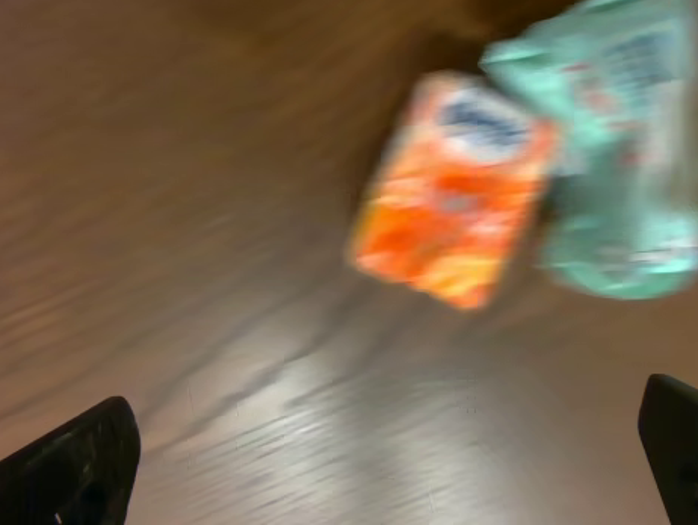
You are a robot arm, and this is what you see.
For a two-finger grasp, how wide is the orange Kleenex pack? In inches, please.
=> 2.2 inches
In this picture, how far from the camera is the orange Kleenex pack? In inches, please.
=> 7.0 inches
